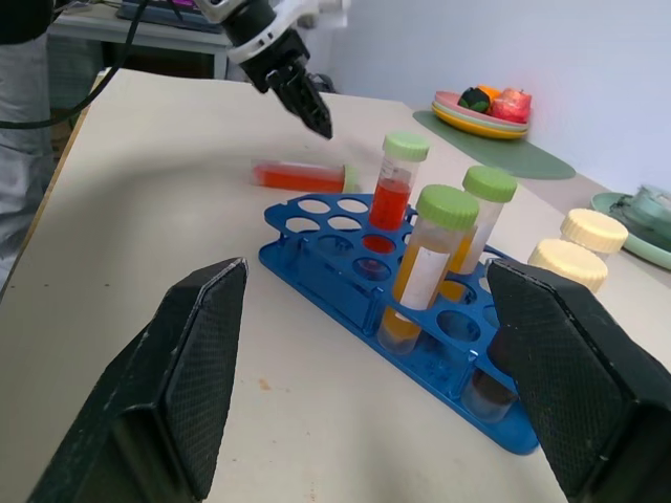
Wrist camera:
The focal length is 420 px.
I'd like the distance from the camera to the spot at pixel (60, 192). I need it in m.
0.37 m
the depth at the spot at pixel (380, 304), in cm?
27 cm
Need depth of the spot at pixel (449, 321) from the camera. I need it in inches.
10 in
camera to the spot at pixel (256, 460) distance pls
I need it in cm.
20 cm
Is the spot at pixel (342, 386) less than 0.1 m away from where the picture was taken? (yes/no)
no
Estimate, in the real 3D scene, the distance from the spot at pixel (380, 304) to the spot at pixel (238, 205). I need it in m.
0.20 m
